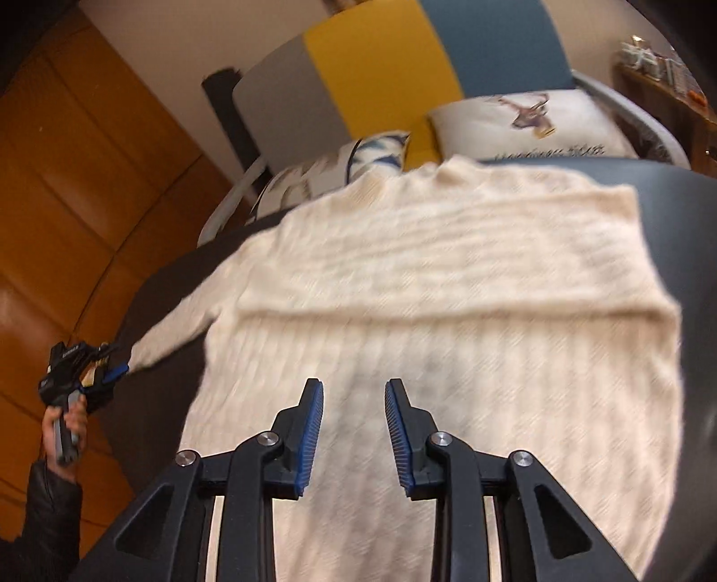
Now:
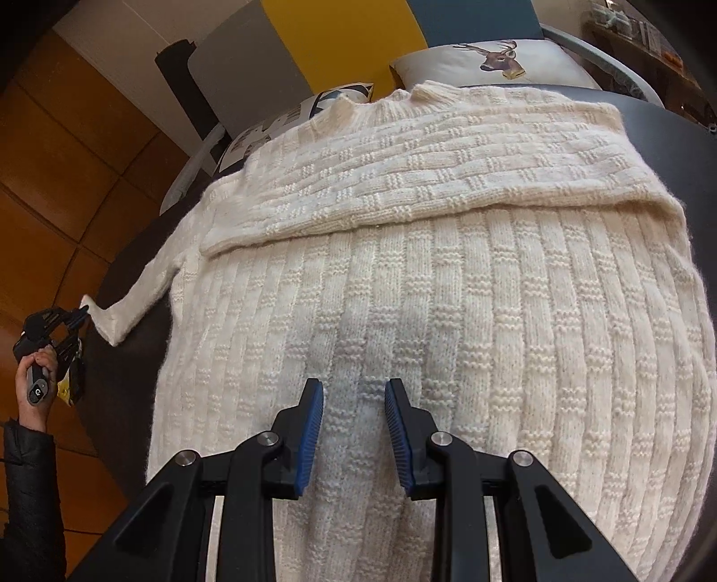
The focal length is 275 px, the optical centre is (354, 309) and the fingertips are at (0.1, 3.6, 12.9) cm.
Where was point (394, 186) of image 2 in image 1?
[406, 283]
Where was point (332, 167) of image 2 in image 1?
[357, 250]
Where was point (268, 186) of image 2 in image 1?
[299, 257]
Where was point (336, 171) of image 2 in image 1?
[360, 256]
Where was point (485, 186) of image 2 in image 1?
[482, 296]
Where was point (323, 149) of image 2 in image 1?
[351, 227]
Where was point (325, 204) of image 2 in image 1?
[346, 291]
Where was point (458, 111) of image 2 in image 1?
[476, 201]
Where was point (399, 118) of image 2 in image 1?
[424, 200]
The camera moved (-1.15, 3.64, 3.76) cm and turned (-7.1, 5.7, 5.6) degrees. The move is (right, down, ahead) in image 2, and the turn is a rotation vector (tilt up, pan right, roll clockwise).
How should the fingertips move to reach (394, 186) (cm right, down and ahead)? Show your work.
In image 1: (406, 283)
Lens distortion: too large to triangulate
Depth ~ 17.3 cm
Right of the camera ~ 2.7 cm
Down from the camera ~ -8.4 cm
Offset = (right, down, depth) - fingertips = (2.7, -8.4, 17.3) - (0.1, 3.6, 12.9) = (2.6, -12.0, 4.4) cm
Is that point where the fingertips would close? no
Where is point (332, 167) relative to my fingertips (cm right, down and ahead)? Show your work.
In image 1: (357, 250)
Lens distortion: too large to triangulate
Depth ~ 21.6 cm
Right of the camera ~ -2.0 cm
Down from the camera ~ -12.4 cm
Offset = (right, down, depth) - fingertips = (-2.0, -12.4, 21.6) - (0.1, 3.6, 12.9) = (-2.1, -16.0, 8.7) cm
Is that point where the fingertips would close? no
